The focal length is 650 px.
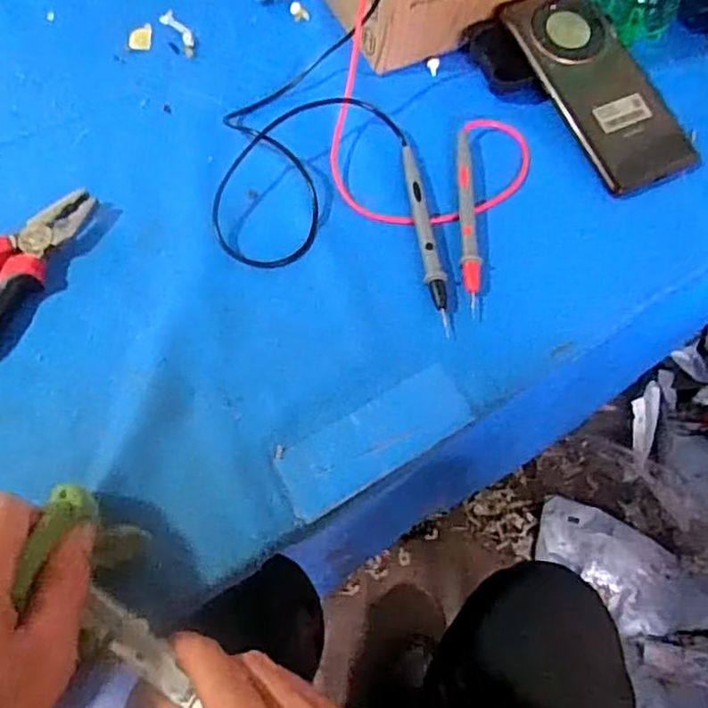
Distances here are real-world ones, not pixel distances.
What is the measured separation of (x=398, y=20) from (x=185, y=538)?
0.379 m

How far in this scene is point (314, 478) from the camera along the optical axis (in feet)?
1.178

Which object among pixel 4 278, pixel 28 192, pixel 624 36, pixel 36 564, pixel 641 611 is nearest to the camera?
pixel 36 564

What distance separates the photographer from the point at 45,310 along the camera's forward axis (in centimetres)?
40.8

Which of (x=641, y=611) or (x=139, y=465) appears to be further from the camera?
(x=641, y=611)

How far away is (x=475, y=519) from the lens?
983 mm

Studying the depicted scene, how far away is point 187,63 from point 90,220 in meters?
0.168

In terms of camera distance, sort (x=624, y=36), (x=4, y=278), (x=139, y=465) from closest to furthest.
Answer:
(x=139, y=465) → (x=4, y=278) → (x=624, y=36)

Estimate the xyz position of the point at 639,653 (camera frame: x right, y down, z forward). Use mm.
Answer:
(387, 405, 885)

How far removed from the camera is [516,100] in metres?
0.496

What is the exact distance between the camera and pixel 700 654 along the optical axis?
2.923 feet

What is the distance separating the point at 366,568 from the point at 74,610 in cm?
70.6

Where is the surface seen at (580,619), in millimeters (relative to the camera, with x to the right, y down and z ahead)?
(173, 202, 498)

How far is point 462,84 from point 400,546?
2.211ft

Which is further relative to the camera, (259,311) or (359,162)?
(359,162)

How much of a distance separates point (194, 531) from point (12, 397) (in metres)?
0.139

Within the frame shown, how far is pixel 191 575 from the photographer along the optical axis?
33.4 cm

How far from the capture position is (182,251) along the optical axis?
0.424 meters

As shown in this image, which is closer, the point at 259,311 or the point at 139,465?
the point at 139,465

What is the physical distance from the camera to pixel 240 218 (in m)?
0.435

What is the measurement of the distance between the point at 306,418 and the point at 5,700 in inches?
7.51

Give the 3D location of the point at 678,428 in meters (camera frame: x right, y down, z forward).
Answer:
(0.469, 0.108, 0.944)

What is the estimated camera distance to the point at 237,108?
489 millimetres
